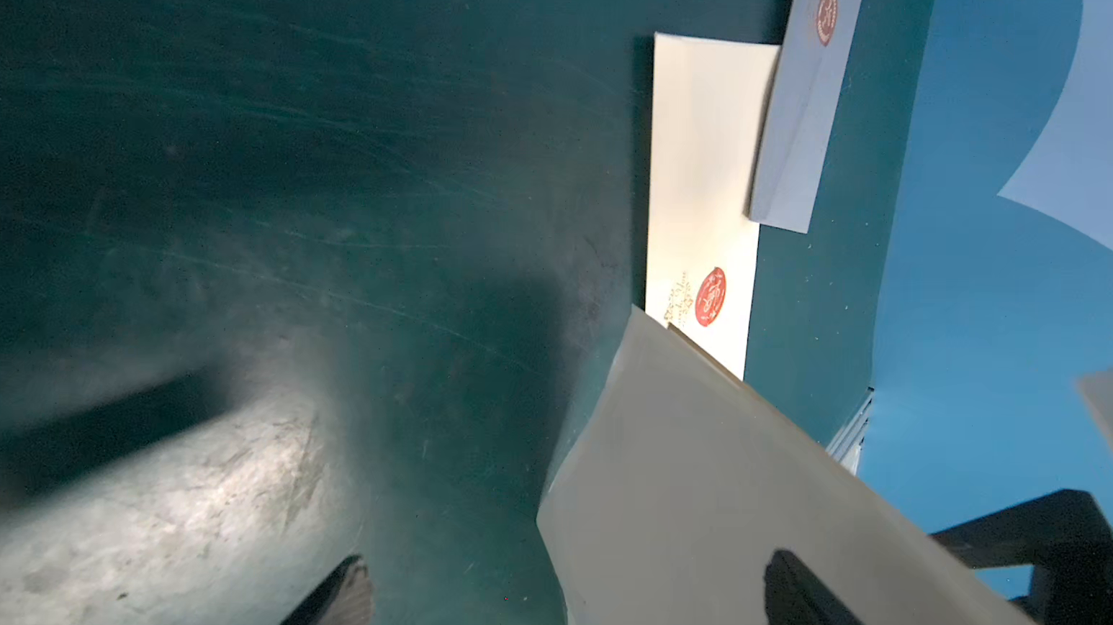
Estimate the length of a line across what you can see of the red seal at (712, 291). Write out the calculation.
Real size: about 3.0 cm
Edges: (701, 325), (720, 268)
Apparent size = sqrt((720 - 701)^2 + (325 - 268)^2) = 60 px
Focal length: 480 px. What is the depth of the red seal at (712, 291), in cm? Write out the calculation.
Depth = focal length * real size / apparent size = 480 * 3.0 / 60 = 24.0 cm
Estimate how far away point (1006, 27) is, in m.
0.423
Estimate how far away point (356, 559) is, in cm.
9.3
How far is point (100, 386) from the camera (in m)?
0.093
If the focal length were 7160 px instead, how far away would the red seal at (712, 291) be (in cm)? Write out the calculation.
Depth = focal length * real size / apparent size = 7160 * 3.0 / 60 = 358.0 cm
